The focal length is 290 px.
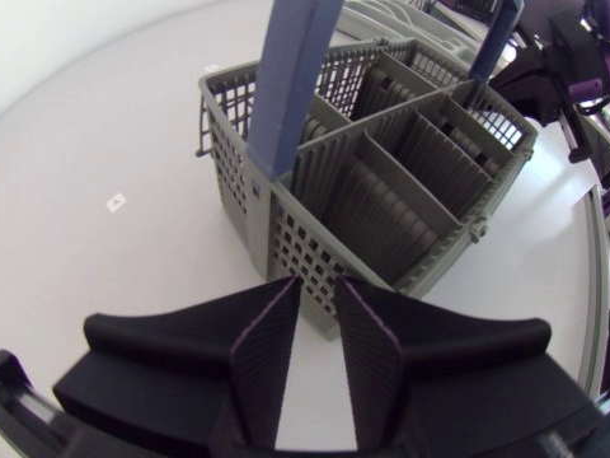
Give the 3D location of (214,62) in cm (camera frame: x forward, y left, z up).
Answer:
(34.6, 13.3, 23.2)

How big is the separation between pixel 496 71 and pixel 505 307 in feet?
1.834

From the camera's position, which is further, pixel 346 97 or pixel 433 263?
pixel 346 97

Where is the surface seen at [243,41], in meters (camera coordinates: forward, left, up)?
(0.389, 0.104, 0.302)

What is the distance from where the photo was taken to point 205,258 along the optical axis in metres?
0.210

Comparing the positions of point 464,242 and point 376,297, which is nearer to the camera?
point 376,297

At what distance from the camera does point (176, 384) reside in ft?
0.123

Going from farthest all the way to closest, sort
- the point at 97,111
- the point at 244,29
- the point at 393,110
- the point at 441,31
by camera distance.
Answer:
the point at 441,31, the point at 244,29, the point at 97,111, the point at 393,110

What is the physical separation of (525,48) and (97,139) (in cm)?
45.8

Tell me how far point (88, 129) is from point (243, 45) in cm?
27.0

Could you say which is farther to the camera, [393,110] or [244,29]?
[244,29]

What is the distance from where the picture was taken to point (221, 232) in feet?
0.733

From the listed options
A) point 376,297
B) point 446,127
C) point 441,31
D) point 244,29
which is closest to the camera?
point 376,297

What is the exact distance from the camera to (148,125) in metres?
0.270

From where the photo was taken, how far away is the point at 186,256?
0.208 metres

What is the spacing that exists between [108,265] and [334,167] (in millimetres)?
189

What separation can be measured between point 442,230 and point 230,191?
13.8 centimetres

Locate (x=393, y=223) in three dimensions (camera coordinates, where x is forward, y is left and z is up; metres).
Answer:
(0.168, -0.053, 0.003)

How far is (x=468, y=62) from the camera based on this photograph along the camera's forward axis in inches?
18.80

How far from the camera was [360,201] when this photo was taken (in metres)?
0.177

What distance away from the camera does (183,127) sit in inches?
10.79

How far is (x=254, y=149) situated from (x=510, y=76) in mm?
242

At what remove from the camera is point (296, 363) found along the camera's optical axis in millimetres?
183
